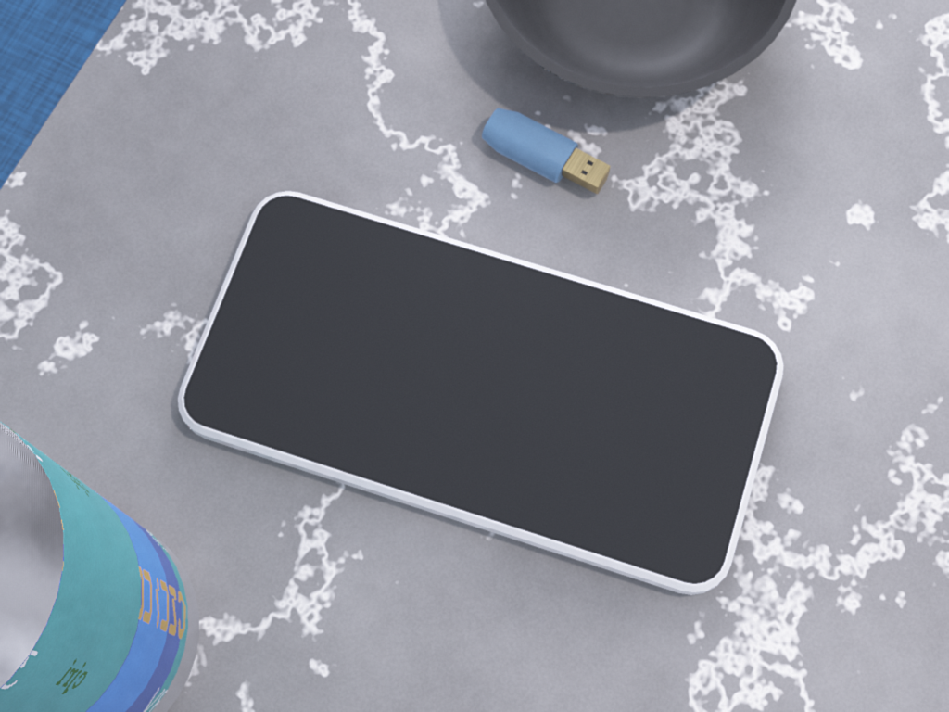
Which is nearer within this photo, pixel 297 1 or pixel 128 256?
pixel 128 256

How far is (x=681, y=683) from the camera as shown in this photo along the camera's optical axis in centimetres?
35.5

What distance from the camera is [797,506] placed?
36.9 cm

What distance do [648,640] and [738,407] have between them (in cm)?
6.8

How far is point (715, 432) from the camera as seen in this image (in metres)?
0.367

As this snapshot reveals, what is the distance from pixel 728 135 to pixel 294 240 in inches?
5.29

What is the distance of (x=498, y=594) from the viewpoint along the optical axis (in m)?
0.362

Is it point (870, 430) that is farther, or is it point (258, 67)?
point (258, 67)

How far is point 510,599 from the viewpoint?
362 mm

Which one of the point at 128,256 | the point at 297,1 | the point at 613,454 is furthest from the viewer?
the point at 297,1

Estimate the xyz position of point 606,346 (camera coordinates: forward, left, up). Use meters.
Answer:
(0.375, -0.037, 0.003)

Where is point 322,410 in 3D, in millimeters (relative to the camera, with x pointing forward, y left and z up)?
(370, 42, -15)

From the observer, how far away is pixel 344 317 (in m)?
0.378

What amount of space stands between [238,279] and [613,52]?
0.438 ft

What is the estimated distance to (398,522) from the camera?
369 millimetres

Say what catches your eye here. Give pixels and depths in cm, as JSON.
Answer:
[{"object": "plug", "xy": [543, 150], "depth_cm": 39.2}]

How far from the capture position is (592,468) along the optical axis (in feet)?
1.196

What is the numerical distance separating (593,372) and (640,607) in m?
0.066
